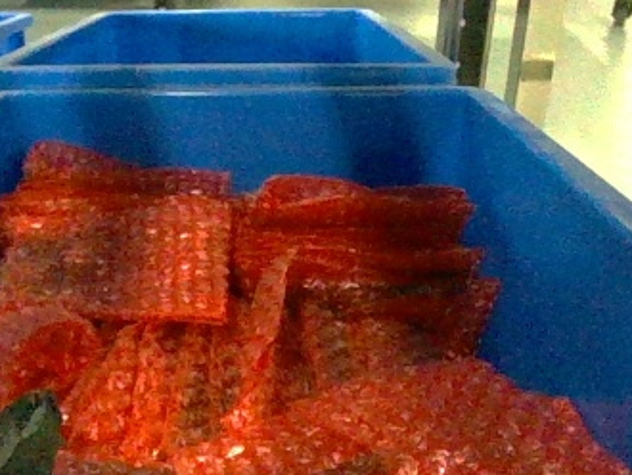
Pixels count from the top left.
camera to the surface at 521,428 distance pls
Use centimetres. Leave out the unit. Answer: 27.7
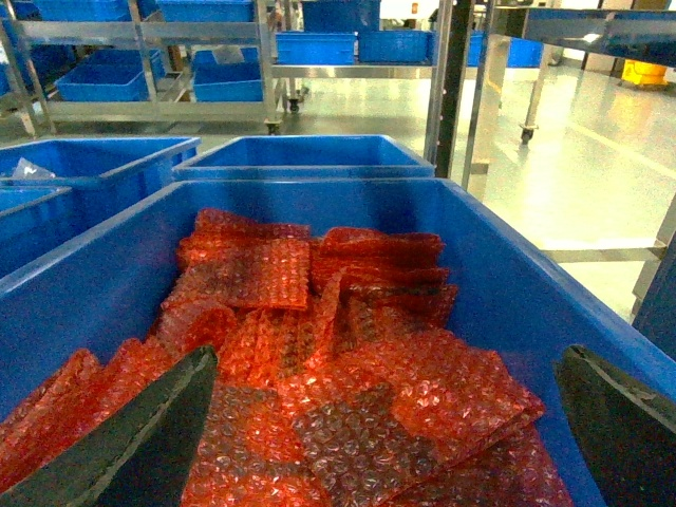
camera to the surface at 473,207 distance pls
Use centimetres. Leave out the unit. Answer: 42.2
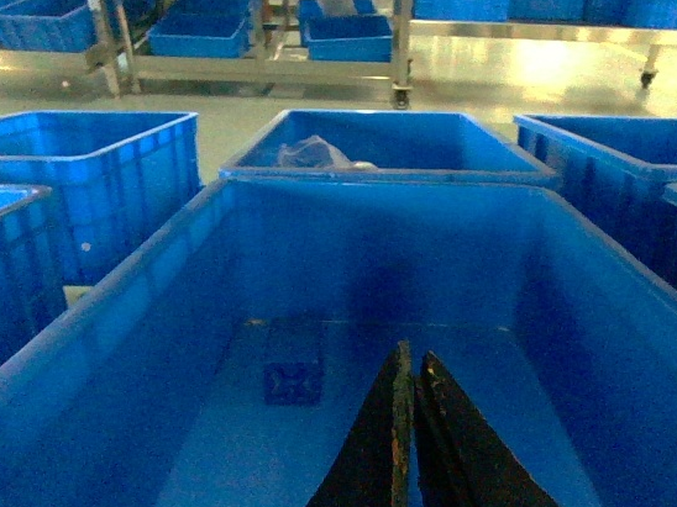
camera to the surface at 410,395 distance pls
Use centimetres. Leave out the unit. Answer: 8.5
